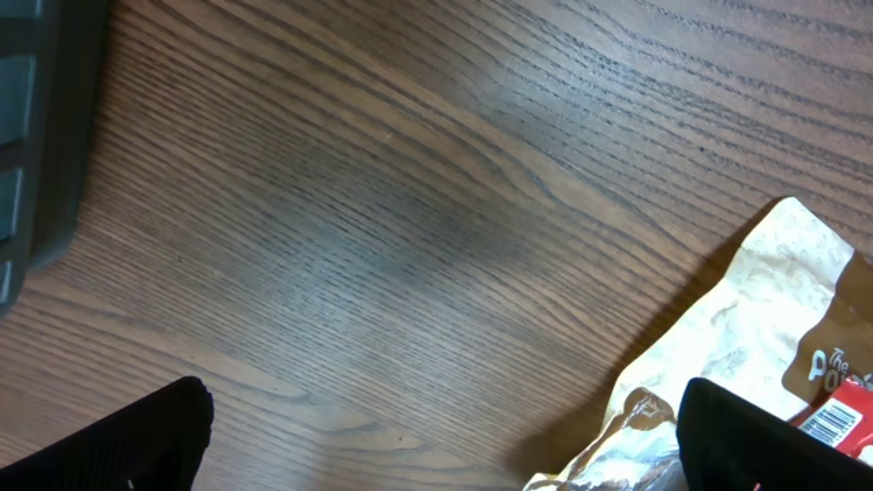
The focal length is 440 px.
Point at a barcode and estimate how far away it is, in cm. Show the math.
Location: (835, 420)
Opposite edges: (818, 409), (844, 435)
Size in pixels = √((844 − 818)² + (435 − 409)²) = 37 px
Real size ≈ 1.6 cm
Distance = focal length × real size ÷ size in pixels = 440 × 1.6 ÷ 37 = 19.0 cm
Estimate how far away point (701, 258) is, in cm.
19.2
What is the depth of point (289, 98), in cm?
17.3
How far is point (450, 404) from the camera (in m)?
0.230
